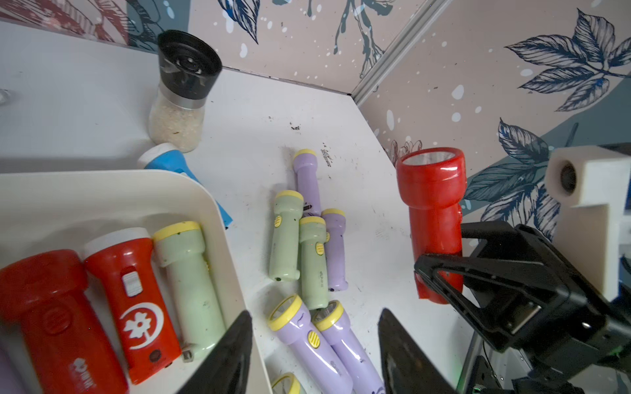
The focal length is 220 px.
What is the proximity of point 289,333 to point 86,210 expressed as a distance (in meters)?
0.228

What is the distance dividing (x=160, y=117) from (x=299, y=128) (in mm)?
288

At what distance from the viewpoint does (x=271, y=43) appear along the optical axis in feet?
1.664

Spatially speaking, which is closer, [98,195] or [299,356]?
[98,195]

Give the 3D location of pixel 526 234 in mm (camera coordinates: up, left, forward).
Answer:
(-33, -179, 186)

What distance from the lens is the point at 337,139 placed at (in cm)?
58.0

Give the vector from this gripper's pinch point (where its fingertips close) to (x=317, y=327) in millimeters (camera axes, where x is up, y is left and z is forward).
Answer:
(-108, -4, 182)

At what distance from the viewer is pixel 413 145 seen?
0.718 meters

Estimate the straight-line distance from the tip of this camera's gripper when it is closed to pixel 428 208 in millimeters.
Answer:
112

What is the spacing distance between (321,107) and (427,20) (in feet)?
1.267

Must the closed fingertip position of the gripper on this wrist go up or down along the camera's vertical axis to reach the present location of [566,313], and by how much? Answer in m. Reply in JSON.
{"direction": "down", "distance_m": 0.020}

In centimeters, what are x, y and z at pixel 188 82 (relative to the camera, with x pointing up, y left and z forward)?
(10.7, 13.0, 22.9)

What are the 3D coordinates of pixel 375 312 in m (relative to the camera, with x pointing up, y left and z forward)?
(-0.192, -0.104, 0.378)

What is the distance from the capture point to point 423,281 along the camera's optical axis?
0.185 m

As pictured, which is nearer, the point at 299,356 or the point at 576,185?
the point at 576,185

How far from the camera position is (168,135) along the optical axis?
0.920 feet

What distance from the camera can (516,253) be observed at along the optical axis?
183 mm

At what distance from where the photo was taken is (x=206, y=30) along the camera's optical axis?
0.420 metres

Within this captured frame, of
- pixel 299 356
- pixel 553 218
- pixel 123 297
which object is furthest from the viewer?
pixel 553 218

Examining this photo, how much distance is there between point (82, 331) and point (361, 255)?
0.372 metres

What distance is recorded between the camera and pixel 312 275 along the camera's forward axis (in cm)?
30.0

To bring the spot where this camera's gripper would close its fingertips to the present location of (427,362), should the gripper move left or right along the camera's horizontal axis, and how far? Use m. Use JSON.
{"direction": "right", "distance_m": 0.034}

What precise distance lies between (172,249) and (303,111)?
0.425 metres

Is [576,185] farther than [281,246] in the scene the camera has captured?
No

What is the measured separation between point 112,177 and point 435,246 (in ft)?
0.887

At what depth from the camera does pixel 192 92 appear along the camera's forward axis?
24.2cm

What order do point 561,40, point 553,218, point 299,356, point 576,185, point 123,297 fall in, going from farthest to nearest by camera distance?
point 553,218 > point 561,40 > point 299,356 > point 123,297 > point 576,185
